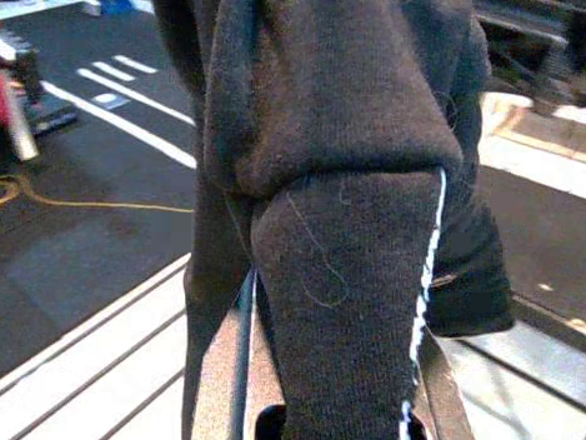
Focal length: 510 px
Question: the depth at point (364,405), in cm? Answer in JSON.
Answer: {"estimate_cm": 6.6}

Question: What distance separates point (446,384) from the camera, in cm? Answer in JSON.
Answer: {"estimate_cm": 6.9}

Question: In terms of distance to the camera, which is greater: point (226,65) or point (193,439)? Answer in JSON.
Answer: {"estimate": "point (226,65)"}

